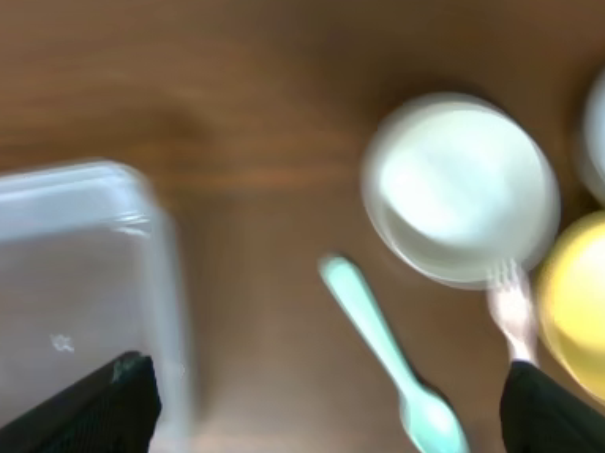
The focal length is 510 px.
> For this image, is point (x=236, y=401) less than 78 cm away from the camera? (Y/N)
Y
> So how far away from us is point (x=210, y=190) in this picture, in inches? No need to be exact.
15 in
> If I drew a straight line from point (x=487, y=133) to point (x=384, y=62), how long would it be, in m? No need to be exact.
0.10 m
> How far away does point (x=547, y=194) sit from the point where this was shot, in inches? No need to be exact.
13 in
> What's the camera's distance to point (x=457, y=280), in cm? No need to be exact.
33 cm
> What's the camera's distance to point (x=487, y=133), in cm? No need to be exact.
35 cm
